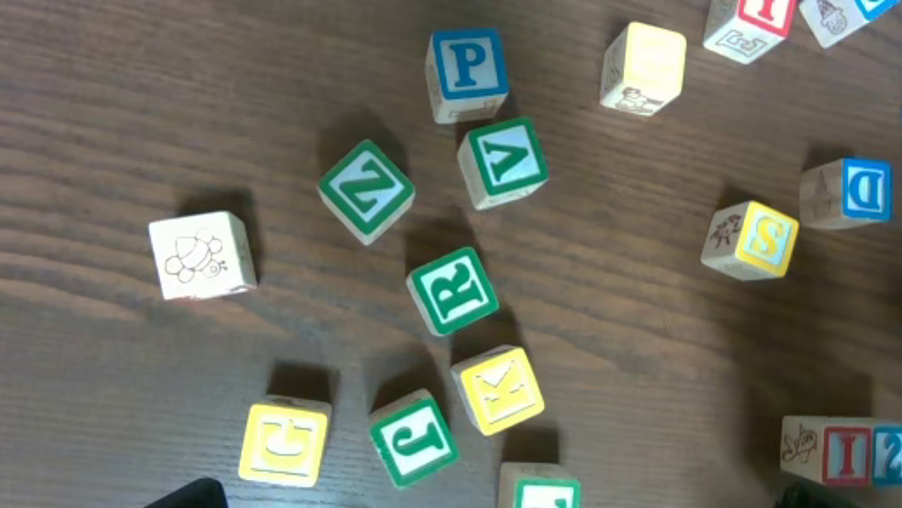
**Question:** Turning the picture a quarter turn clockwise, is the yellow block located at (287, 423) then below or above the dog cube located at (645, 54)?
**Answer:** Above

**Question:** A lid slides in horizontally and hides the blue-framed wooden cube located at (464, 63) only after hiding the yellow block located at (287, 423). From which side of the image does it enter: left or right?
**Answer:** Left

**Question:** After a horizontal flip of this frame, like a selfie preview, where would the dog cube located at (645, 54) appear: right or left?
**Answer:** Left

